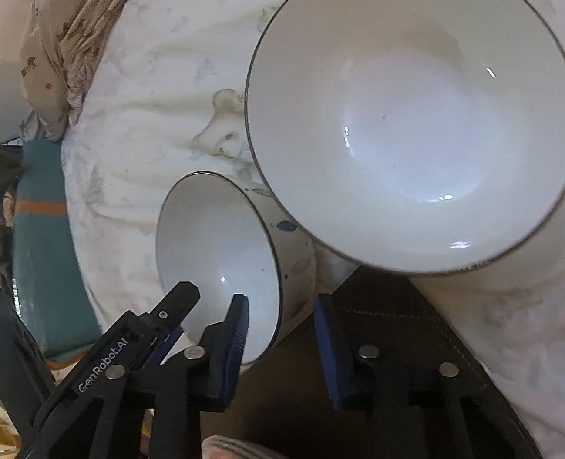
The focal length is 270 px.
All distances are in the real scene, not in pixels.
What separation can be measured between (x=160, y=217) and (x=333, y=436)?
20.7cm

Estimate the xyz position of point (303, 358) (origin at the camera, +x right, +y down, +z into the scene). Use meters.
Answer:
(0.015, 0.090, 0.171)

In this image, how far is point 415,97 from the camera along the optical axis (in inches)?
4.00

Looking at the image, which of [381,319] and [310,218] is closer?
[310,218]

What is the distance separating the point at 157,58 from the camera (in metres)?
0.227

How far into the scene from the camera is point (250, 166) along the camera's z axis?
0.178 meters

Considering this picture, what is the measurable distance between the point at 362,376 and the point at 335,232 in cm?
4.6

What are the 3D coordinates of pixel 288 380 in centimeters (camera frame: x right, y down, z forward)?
(0.5, 11.5, 18.1)

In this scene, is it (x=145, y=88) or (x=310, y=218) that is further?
(x=145, y=88)

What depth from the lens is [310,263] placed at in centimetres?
13.8

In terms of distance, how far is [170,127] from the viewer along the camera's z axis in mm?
229

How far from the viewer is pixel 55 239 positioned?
1.752 feet

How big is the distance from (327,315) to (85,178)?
623mm

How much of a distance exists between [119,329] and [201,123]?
163 millimetres

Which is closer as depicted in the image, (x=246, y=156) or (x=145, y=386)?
(x=145, y=386)

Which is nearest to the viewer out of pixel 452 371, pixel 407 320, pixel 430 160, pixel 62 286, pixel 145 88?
pixel 452 371

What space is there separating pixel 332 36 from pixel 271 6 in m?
0.093

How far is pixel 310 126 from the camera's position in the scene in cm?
9.7

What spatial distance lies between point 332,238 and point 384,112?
0.074 metres

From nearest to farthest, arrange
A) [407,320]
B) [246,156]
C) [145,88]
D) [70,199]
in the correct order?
[407,320]
[246,156]
[145,88]
[70,199]

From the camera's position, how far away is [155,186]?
25.9 cm

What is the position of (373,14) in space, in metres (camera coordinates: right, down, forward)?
(0.039, -0.092, 0.083)

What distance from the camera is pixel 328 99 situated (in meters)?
0.103
